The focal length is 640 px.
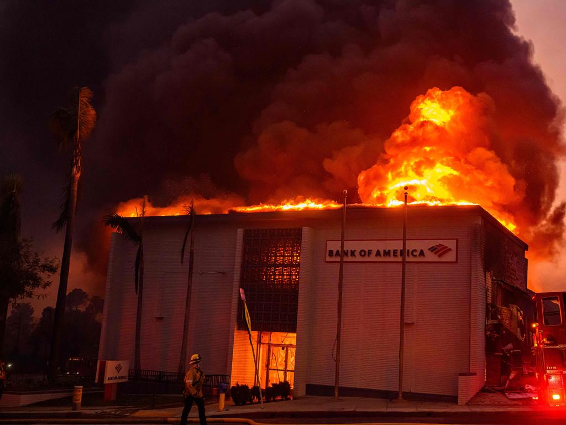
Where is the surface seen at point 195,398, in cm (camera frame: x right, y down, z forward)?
(-213, 455, 1560)

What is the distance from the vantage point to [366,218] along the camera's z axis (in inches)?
1158

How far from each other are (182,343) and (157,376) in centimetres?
221

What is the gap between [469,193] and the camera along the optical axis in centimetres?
3312

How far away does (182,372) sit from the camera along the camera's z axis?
31281mm

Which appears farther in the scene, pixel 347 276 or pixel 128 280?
pixel 128 280

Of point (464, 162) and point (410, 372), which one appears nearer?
point (410, 372)

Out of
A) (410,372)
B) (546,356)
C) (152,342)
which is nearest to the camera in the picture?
(546,356)

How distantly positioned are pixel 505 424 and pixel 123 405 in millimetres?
14186

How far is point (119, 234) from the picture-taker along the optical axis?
117ft

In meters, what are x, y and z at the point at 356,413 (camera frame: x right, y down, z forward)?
(2.47, 6.75, 21.48)

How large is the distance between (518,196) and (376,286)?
14.8 meters

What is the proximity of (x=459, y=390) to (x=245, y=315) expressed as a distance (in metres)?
8.99

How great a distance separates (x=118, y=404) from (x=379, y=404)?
10.1 meters

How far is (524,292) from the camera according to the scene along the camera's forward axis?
1302 inches

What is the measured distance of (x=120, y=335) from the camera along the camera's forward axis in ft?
113

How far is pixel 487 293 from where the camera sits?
27.8 metres

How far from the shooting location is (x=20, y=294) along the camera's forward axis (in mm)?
31281

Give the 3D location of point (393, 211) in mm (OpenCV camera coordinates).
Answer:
(4980, -62, 28656)

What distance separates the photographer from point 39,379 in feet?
103

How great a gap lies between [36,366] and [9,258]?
39569 mm

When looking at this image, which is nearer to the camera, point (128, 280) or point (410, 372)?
point (410, 372)

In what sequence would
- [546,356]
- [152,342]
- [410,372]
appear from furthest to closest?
[152,342] > [410,372] > [546,356]
